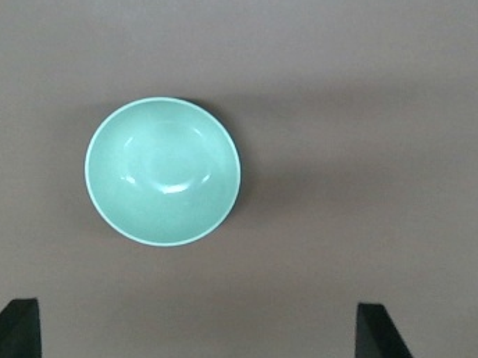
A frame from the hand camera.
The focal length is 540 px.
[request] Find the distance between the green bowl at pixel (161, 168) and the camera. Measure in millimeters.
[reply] The depth is 514 millimeters.
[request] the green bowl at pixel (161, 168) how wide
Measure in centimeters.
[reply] Roughly 13.6 centimeters.
